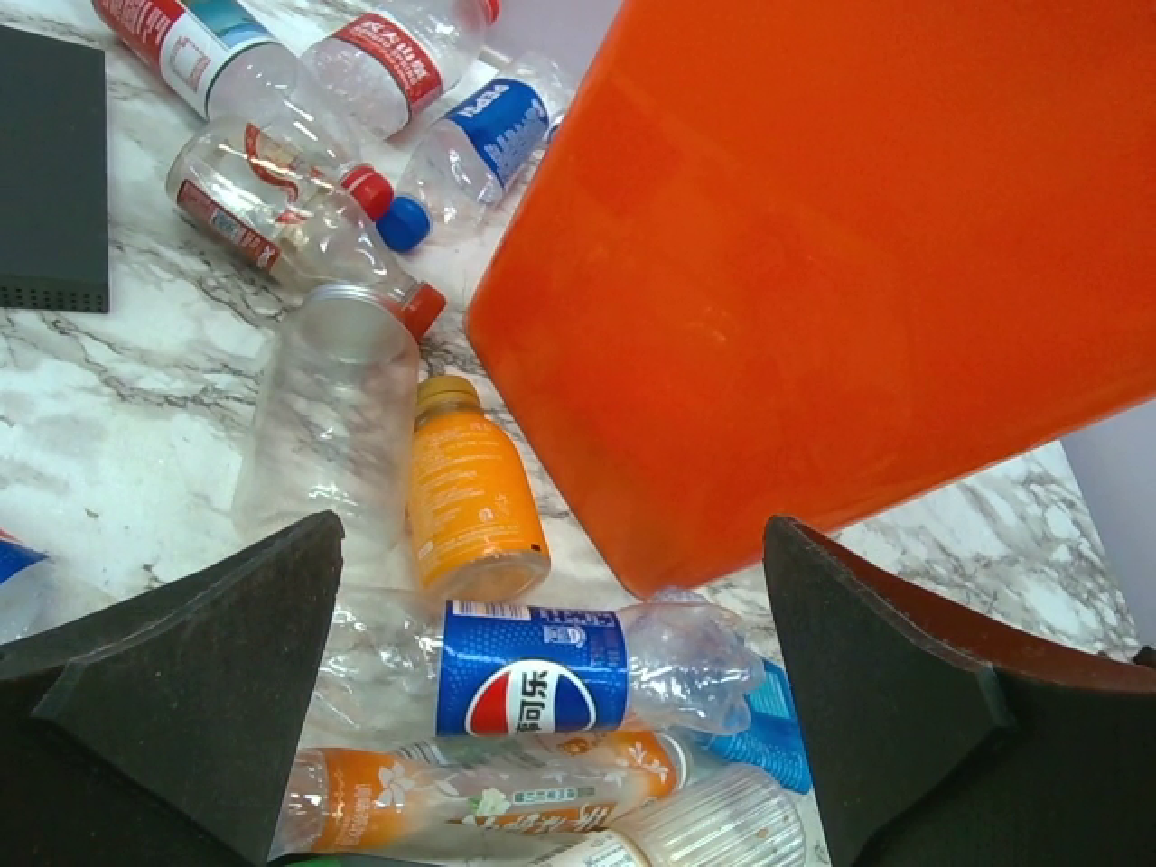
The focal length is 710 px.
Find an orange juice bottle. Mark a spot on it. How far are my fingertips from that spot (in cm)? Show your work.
Where the fingertips would meet: at (551, 532), depth ≈ 14.9 cm
Orange juice bottle: at (479, 542), depth ≈ 31.8 cm
Ahead = object depth - fingertip depth = 31.8 - 14.9 = 16.9 cm
Right of the fingertips ≈ -4.0 cm
Down from the fingertips ≈ 2.6 cm
Distance = sqrt(ahead^2 + right^2 + down^2) = sqrt(16.9^2 + (-4.0)^2 + 2.6^2) = 17.6 cm
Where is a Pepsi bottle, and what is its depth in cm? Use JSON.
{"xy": [416, 667], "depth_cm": 28.8}
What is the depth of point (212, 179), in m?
0.351
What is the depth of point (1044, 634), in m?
0.622
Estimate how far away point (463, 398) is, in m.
0.375
